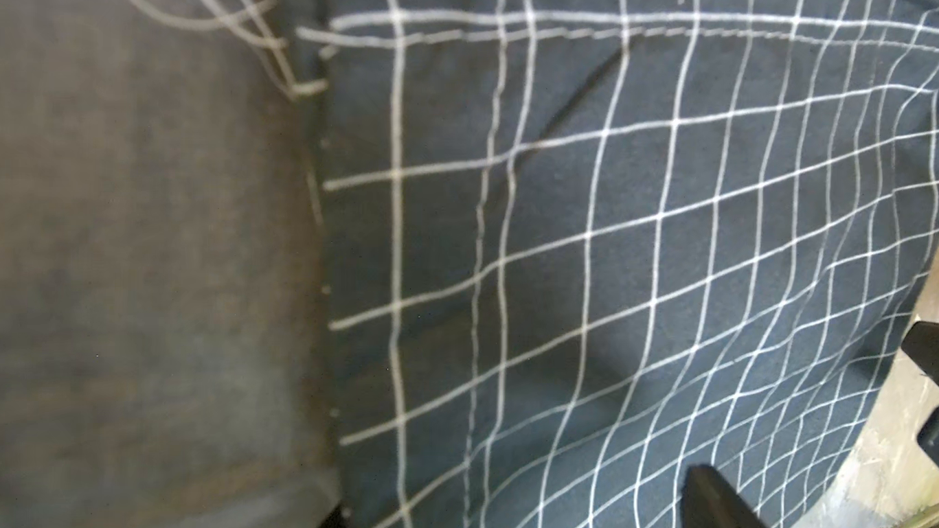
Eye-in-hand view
<question>Relative to where the hand is now, is the black checked cloth at pixel (644, 57) left or right? Use a full sentence.</question>
<answer>The lateral correction needed for the black checked cloth at pixel (644, 57) is to the right.</answer>
<question>Gripper vs the black checked cloth at pixel (644, 57) in the camera picture: move up or move down to point straight at it? Use a full sentence.</question>
<answer>To point straight at the black checked cloth at pixel (644, 57), the robot's hand shifts in its camera picture up.</answer>
